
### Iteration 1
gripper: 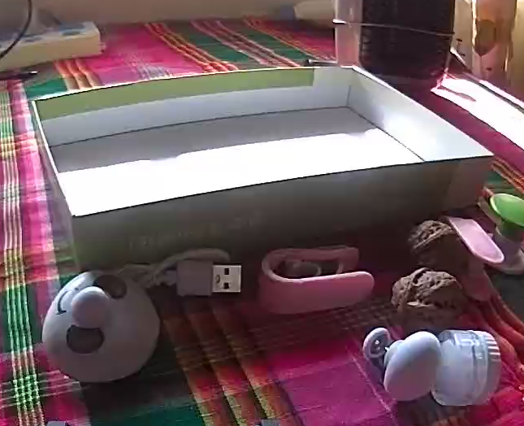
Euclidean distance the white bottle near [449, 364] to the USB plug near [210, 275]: 10 cm.

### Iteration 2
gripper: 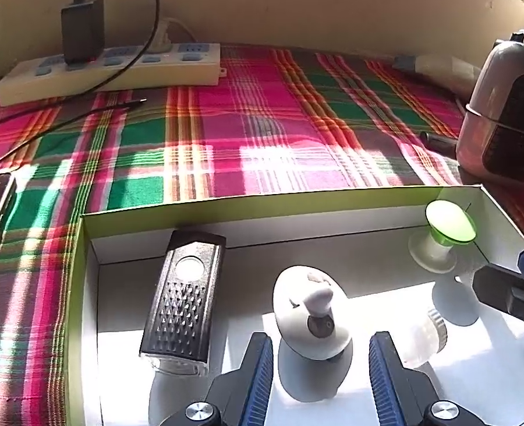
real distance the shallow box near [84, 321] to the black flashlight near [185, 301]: 5 cm.
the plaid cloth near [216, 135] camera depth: 28 cm.
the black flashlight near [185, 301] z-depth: 14 cm.
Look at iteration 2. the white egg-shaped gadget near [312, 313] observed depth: 14 cm.
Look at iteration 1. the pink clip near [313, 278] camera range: 19 cm.
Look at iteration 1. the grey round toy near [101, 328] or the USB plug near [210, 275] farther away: The USB plug.
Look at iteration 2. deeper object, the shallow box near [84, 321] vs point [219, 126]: Point [219, 126].
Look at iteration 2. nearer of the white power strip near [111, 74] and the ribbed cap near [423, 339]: The ribbed cap.
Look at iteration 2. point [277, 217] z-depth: 19 cm.
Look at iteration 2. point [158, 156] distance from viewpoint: 25 cm.
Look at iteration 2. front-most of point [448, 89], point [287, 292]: Point [287, 292].
